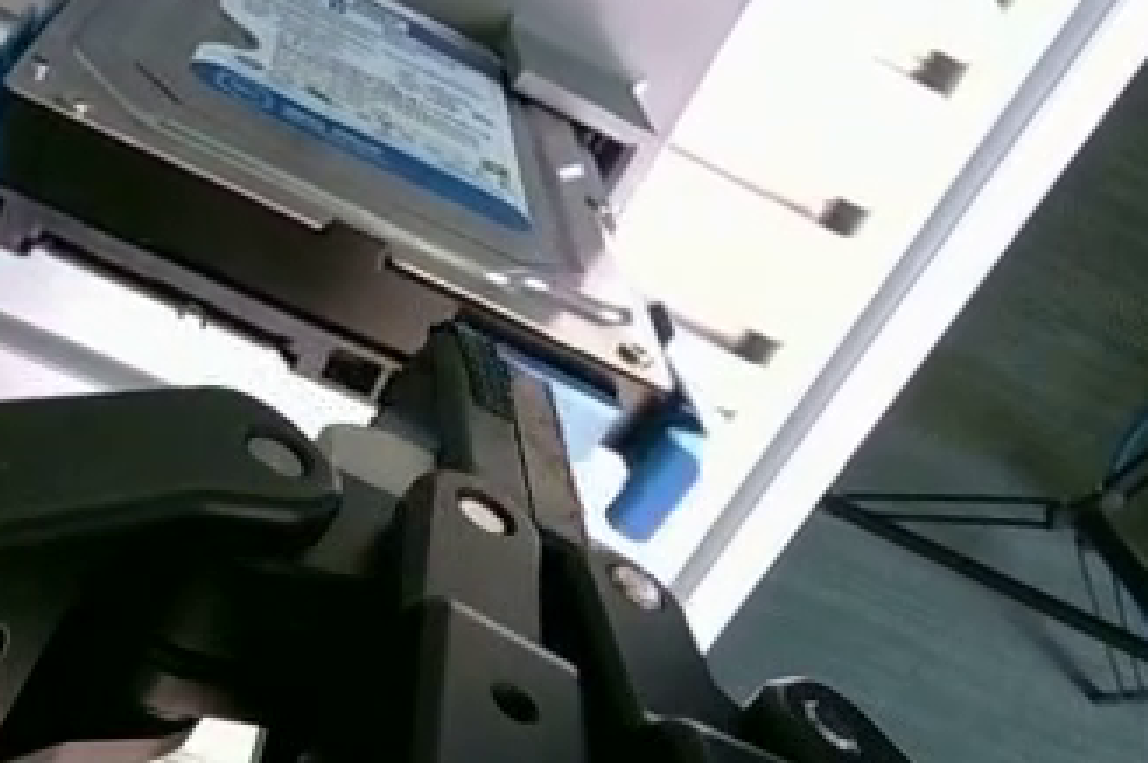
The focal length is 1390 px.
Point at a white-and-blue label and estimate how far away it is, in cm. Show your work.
Location: (341, 64)
Edge pixels: (224, 9), (515, 148)
Span in the image = √((515 − 224)² + (148 − 9)²) = 322 px
True span ≈ 5.7 cm
Depth = focal length × true span ÷ span in the image = 1390 × 5.7 ÷ 322 = 24.6 cm
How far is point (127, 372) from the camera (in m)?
0.371
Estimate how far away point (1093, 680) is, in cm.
147.1
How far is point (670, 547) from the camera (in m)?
0.398
